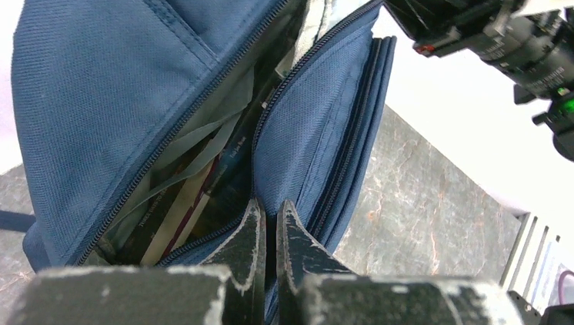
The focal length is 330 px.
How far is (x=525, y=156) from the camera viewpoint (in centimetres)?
67.7

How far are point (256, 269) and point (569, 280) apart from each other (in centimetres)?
87.5

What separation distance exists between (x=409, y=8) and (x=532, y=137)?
0.503 meters

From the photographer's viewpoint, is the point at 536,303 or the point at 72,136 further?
the point at 536,303

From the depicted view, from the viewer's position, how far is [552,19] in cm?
26.4

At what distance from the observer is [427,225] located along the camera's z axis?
63.9cm

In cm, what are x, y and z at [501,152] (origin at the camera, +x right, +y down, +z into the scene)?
(44.7, -2.1, 70.2)

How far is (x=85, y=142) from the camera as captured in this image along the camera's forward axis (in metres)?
0.153

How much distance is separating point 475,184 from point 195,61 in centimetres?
74.2

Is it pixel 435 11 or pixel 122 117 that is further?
pixel 435 11

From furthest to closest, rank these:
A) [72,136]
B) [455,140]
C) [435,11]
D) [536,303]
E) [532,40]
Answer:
[455,140] > [536,303] > [435,11] > [532,40] > [72,136]

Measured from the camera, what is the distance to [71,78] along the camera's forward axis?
14.8cm

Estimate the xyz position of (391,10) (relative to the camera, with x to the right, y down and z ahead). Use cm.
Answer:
(9.9, -14.4, 31.9)

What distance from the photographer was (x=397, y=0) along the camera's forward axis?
0.309 m

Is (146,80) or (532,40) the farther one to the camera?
(532,40)

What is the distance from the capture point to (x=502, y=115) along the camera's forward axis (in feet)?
2.165

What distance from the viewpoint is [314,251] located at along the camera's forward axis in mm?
87

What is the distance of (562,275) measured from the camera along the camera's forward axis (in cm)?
68.9

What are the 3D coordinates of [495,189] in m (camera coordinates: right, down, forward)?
(0.454, 0.058, 0.733)

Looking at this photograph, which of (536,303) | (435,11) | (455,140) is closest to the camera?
(435,11)

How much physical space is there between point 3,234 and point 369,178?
580mm

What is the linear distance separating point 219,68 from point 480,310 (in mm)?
142

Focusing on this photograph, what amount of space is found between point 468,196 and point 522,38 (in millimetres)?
508
